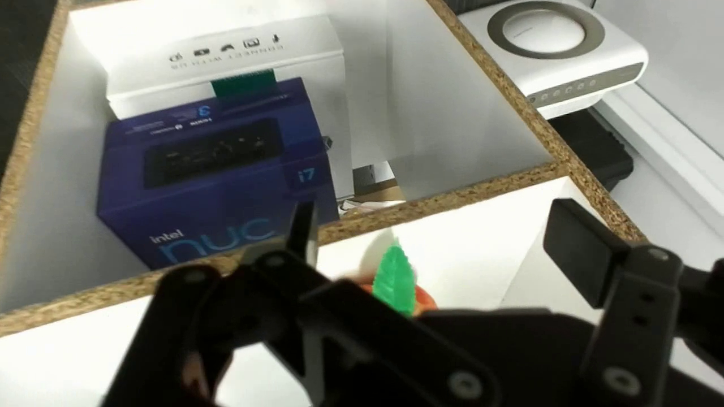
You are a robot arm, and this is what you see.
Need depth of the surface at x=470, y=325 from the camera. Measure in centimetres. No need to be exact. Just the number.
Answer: 9
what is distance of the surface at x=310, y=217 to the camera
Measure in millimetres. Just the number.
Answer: 145
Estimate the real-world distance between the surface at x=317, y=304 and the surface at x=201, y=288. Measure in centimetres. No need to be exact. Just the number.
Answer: 3
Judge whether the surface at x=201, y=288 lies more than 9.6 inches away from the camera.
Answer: No.
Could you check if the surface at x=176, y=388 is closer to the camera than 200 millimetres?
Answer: Yes.
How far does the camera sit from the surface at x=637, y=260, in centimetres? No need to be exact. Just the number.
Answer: 11
